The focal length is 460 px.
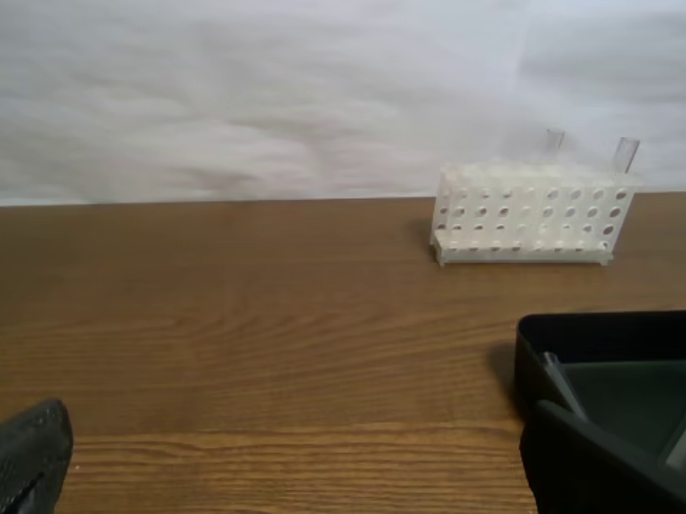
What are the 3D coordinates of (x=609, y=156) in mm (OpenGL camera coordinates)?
(359, 137, -665)

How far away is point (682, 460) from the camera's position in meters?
0.307

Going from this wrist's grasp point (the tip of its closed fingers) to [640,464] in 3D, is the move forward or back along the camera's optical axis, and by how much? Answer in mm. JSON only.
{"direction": "back", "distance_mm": 21}

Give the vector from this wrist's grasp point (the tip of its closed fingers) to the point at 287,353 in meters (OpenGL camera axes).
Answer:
(-0.035, -0.042, -0.274)

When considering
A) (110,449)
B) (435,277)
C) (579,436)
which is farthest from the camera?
(435,277)

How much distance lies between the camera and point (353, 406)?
326 millimetres

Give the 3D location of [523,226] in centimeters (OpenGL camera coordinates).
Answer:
(18.1, 3.1, -48.9)

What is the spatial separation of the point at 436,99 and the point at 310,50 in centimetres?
16.8

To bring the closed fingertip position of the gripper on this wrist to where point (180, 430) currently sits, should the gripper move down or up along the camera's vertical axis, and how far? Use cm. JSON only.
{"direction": "down", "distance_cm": 8.0}

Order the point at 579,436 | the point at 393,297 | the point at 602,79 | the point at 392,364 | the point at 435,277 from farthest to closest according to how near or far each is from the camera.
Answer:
the point at 602,79
the point at 435,277
the point at 393,297
the point at 392,364
the point at 579,436

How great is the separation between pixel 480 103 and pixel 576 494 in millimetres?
585

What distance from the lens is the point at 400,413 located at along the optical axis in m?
0.323

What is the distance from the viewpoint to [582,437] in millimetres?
84

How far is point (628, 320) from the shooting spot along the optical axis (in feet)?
1.184

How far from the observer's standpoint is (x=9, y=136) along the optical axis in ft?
1.793

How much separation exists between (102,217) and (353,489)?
472 mm

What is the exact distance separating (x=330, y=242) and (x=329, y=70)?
8.24 inches

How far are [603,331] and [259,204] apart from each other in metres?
0.419

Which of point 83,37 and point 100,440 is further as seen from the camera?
point 83,37

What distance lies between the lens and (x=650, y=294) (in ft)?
1.543

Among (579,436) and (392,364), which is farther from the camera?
(392,364)

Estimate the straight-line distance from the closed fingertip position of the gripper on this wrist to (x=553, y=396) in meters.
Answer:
0.253

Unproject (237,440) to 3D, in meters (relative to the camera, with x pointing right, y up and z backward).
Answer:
(-0.069, -0.120, -0.295)

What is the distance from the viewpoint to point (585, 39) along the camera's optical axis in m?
0.579

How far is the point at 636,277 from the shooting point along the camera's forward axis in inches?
19.52

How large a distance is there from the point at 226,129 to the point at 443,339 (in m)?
0.375
